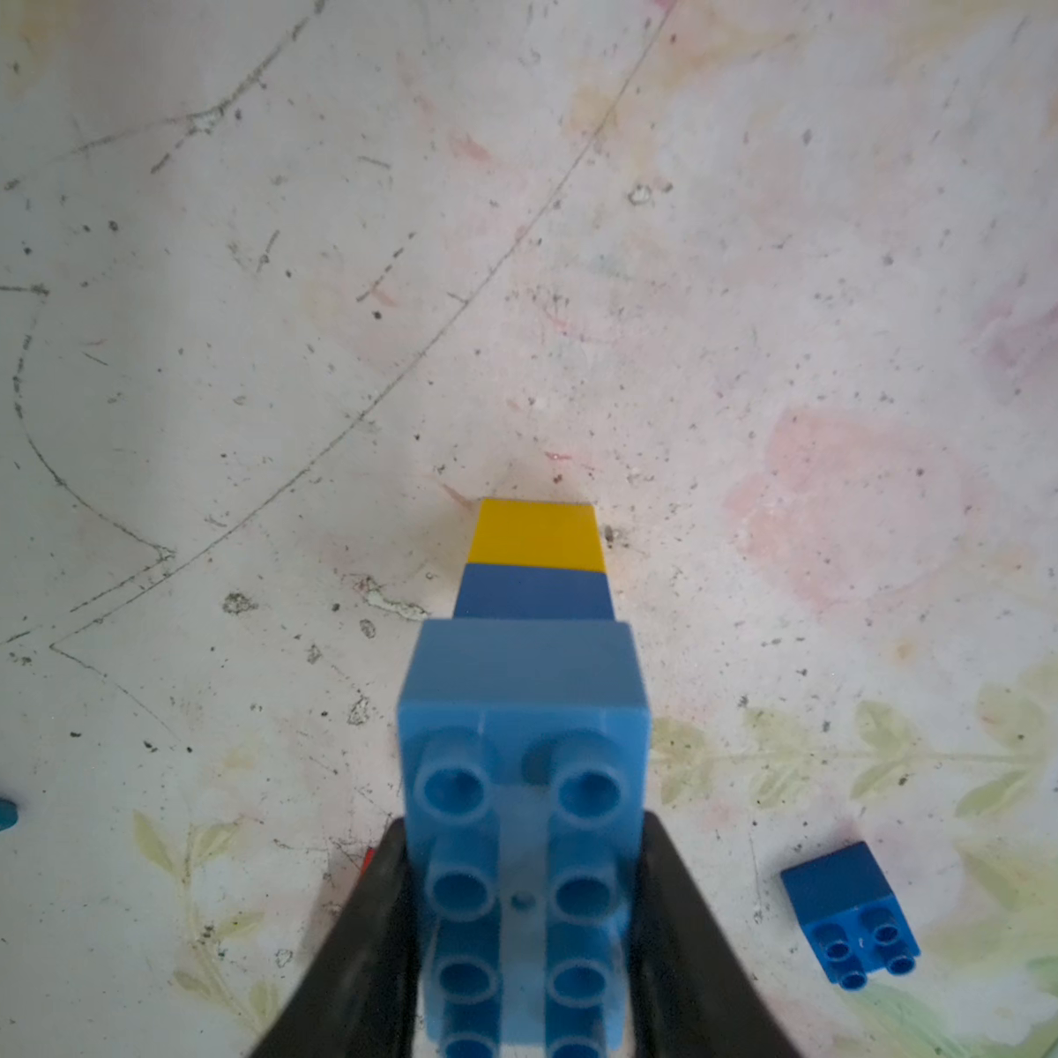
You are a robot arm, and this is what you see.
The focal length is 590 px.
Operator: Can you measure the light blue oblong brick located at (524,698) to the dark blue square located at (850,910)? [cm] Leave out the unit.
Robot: 18.9
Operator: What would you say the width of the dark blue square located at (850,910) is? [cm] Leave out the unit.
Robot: 3.1
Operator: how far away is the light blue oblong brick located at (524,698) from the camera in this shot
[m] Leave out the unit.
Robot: 0.074
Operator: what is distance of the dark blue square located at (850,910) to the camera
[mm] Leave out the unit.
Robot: 194
